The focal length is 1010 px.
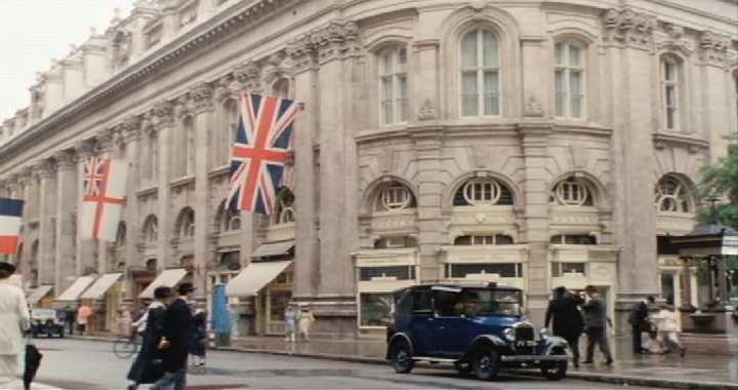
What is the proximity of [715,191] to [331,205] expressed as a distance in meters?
13.3

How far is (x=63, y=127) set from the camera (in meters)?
63.8

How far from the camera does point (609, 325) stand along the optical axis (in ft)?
104

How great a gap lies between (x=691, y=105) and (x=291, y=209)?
15.8 metres

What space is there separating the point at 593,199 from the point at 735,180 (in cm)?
465

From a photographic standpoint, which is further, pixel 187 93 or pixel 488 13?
pixel 187 93

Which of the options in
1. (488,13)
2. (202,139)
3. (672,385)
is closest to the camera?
(672,385)

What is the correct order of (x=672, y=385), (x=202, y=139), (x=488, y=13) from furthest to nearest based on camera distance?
(x=202, y=139) → (x=488, y=13) → (x=672, y=385)

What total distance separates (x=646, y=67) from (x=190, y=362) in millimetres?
20003

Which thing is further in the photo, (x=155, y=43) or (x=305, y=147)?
(x=155, y=43)

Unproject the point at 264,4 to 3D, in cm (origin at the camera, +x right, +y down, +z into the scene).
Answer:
(-419, -766, 4078)

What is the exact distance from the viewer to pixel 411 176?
34375 millimetres

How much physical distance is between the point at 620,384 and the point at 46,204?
2157 inches

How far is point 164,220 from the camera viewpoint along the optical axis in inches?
1917

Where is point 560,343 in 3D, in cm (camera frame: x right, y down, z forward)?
(384, 297, 2033)

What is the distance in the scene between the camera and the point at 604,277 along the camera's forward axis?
34.4 metres

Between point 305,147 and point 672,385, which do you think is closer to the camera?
point 672,385

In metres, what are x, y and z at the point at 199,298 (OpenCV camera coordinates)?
(-7.50, 4.55, 44.75)

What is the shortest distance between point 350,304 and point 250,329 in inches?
292

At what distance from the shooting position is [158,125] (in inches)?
1989

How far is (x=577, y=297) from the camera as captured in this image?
75.7 feet

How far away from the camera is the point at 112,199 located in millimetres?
46312

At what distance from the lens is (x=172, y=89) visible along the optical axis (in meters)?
49.3
